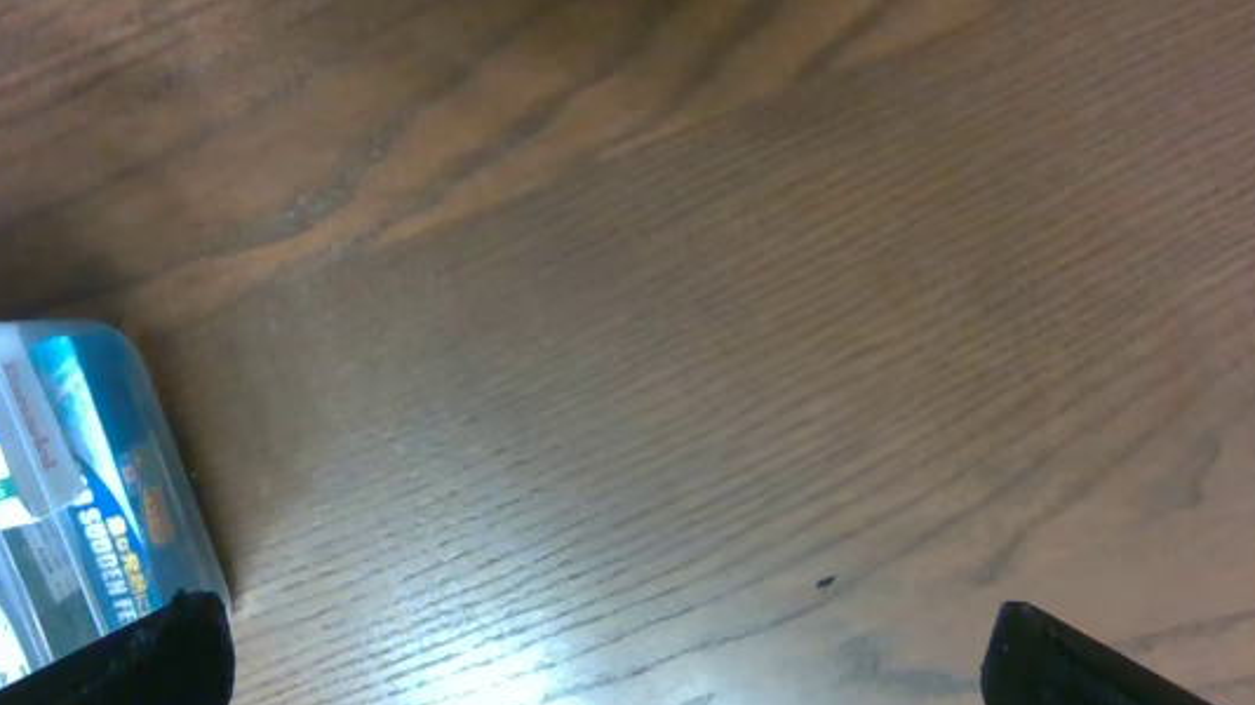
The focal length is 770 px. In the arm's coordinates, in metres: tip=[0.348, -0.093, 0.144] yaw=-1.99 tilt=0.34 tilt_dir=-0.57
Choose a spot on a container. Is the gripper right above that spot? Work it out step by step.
Container: pixel (36, 539)
Going straight down, the gripper lands at: (584, 440)
Offset right in the picture ≈ -0.143 m
Offset up in the picture ≈ -0.016 m
Picture right, in the arm's axes = (cos(yaw), sin(yaw)) = (cos(-1.99), sin(-1.99)) = (-0.407, -0.913)
Picture up, in the arm's axes = (-sin(yaw), cos(yaw)) = (0.913, -0.407)
Move = offset right · picture right + offset up · picture up = -0.143 · (-0.407, -0.913) + (-0.016) · (0.913, -0.407) = (0.044, 0.137) m
Goal = tip + move = (0.348, -0.093) + (0.044, 0.137) = (0.392, 0.044) m
Distance to move = √(0.044² + 0.137²) = 0.144 m
Lined up (within 0.02 m)? 0.144 ≥ 0.02, so no
